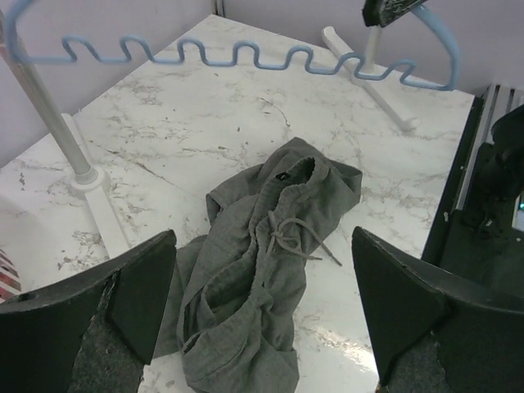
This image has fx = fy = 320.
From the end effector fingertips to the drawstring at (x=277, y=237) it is 293mm.
